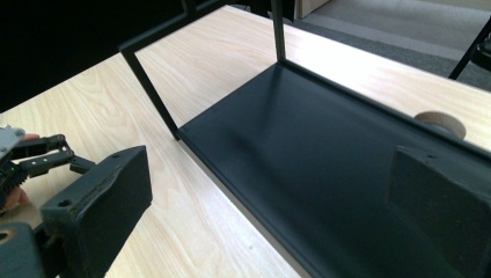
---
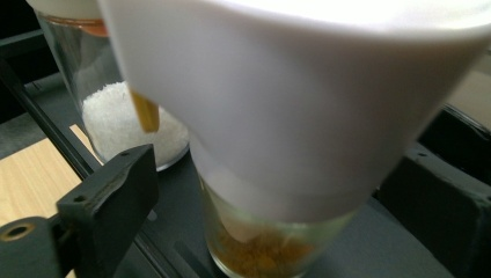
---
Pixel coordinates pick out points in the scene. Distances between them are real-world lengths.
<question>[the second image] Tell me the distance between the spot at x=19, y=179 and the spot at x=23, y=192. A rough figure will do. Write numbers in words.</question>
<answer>Three centimetres</answer>
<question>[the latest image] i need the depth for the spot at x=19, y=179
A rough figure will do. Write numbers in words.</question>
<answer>Forty-nine centimetres</answer>
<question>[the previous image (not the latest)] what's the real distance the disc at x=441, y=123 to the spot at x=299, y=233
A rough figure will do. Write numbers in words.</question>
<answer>Twenty centimetres</answer>
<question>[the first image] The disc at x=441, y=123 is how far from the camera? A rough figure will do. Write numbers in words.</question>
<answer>Twenty-six centimetres</answer>
